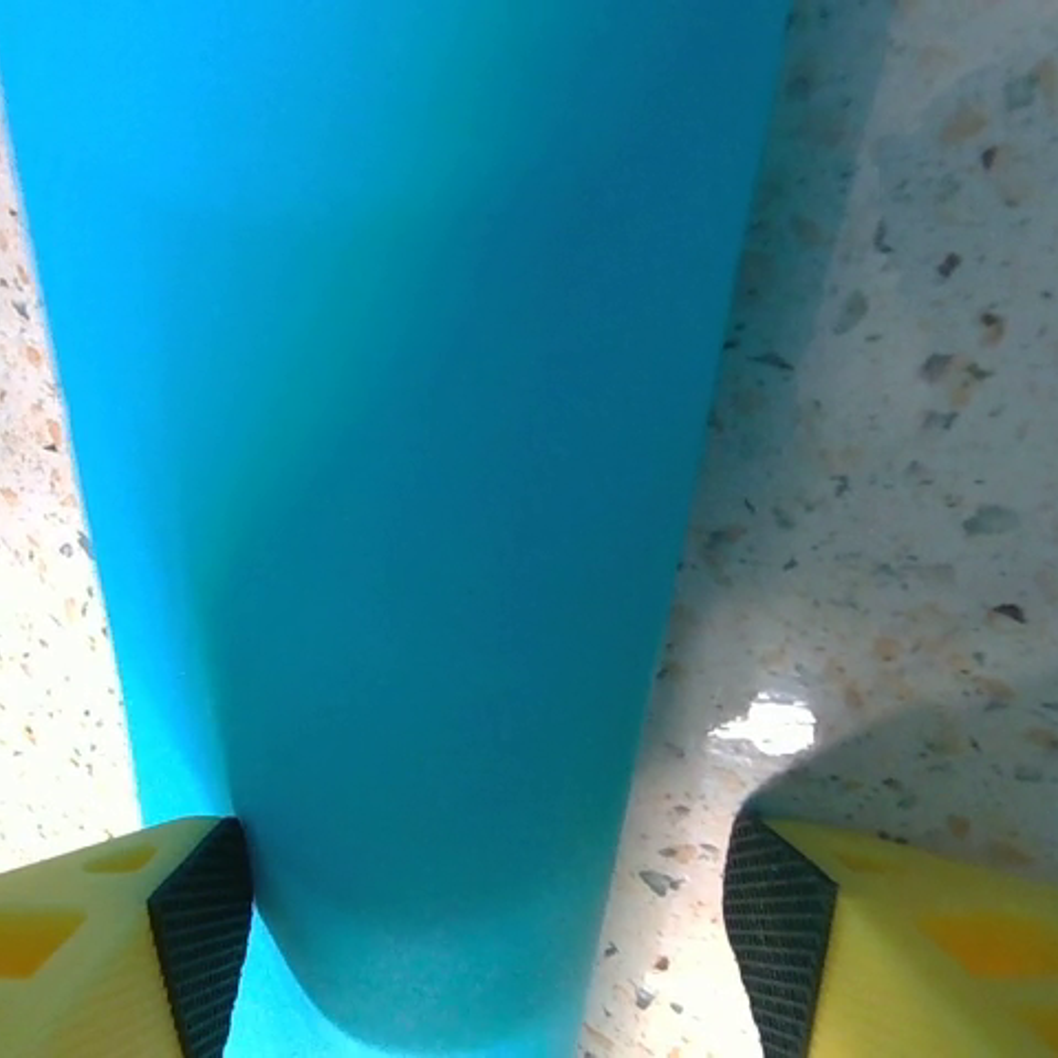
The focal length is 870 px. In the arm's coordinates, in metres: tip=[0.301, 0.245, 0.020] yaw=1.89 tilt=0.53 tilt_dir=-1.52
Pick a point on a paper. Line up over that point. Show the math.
Paper: pixel (413, 441)
Going straight down, the gripper lands at: (492, 858)
Gap right in the image ≈ -0.002 m
Gap up in the image ≈ 0.047 m
Image right, in the arm's axes = (cos(yaw), sin(yaw)) = (cos(1.89), sin(1.89)) = (-0.314, 0.949)
Image up, in the arm's axes = (-sin(yaw), cos(yaw)) = (-0.949, -0.314)
Move = gap right × image right + gap up × image up = -0.002 × (-0.314, 0.949) + 0.047 × (-0.949, -0.314) = (-0.044, -0.017) m
Target = tip + move = (0.301, 0.245) + (-0.044, -0.017) = (0.257, 0.228) m
Length of the move = √((-0.044)² + (-0.017)²) = 0.047 m
Lined up to begin with (within 0.02 m)? 0.047 ≥ 0.02, so no
